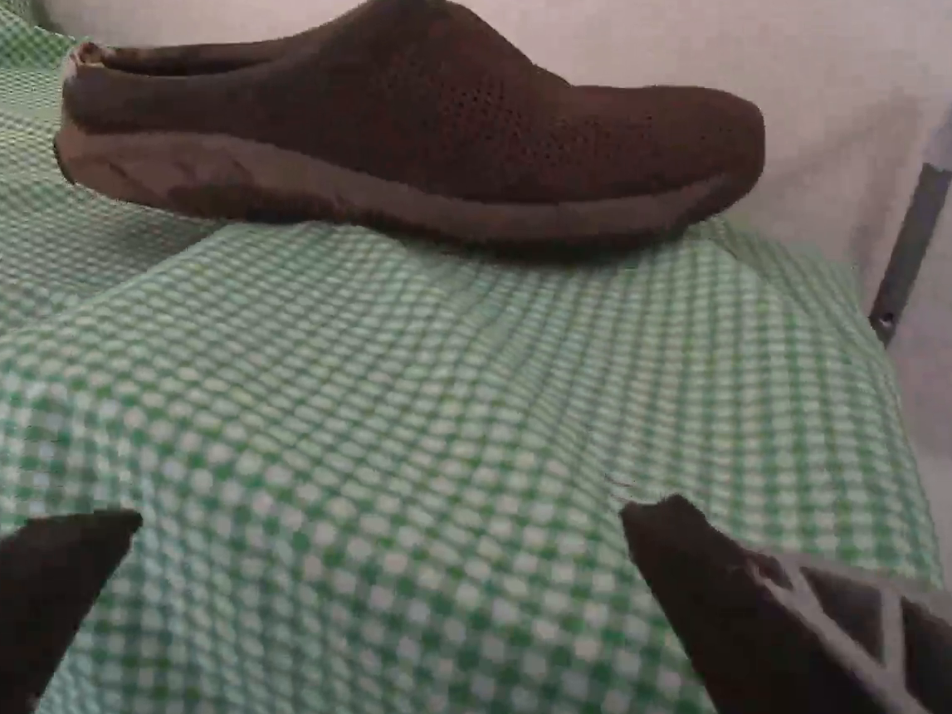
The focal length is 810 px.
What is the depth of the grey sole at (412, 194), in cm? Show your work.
Real span: about 22.7 cm
Edges: (60, 166), (703, 218)
Span in pixels = sqrt((703 - 60)^2 + (218 - 166)^2) = 645 px
Distance from the camera = focal length * real span / span in pixels = 810 * 22.7 / 645 = 28.5 cm
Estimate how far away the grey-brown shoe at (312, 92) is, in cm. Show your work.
Real span: about 24.4 cm
Edges: (70, 68), (762, 138)
Span in pixels = sqrt((762 - 70)^2 + (138 - 68)^2) = 696 px
Distance from the camera = focal length * real span / span in pixels = 810 * 24.4 / 696 = 28.4 cm
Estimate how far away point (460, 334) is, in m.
0.21
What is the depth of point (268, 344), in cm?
19.7
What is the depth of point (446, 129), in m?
0.26
